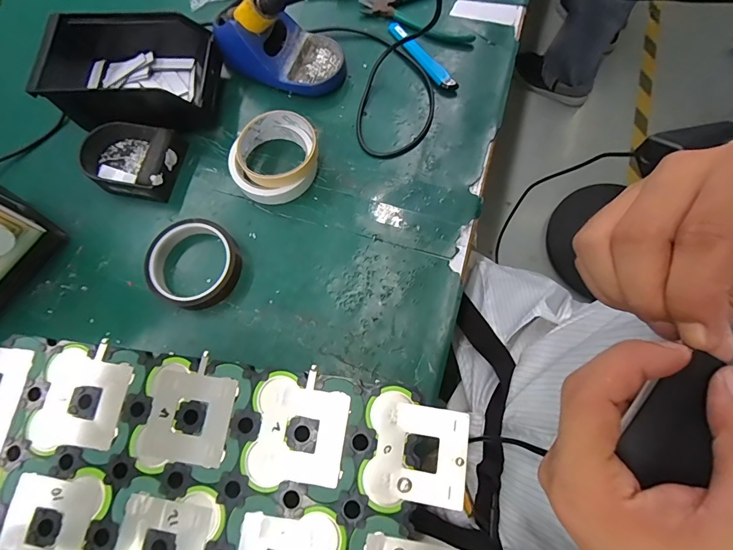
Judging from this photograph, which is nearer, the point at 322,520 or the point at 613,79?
the point at 322,520

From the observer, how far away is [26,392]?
0.251 m

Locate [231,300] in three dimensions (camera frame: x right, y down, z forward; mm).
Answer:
(-139, 27, 407)

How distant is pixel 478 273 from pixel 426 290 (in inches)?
7.74

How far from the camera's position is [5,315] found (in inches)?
16.38

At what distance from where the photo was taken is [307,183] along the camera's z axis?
428 mm

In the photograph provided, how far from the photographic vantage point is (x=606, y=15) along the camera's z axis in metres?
0.988

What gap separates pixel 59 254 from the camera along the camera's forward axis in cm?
42.9

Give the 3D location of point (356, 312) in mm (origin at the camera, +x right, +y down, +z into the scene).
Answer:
(-10, 37, 394)

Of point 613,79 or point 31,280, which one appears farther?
point 613,79

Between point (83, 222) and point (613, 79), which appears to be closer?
point (83, 222)

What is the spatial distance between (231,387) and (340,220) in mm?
226

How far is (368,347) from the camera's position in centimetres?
38.2

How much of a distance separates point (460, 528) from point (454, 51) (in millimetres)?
553

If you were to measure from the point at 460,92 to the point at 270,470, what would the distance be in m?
0.432

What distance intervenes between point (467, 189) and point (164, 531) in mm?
381

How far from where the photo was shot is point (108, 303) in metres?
0.413

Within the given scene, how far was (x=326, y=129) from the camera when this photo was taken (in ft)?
1.500

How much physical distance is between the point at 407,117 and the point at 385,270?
0.186 metres

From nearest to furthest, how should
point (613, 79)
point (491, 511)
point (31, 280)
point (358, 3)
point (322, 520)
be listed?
point (322, 520) < point (491, 511) < point (31, 280) < point (358, 3) < point (613, 79)

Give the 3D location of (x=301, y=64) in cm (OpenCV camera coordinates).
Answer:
(-7.8, -25.1, 47.4)

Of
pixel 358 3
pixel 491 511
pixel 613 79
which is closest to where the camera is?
pixel 491 511

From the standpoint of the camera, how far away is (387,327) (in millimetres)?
387
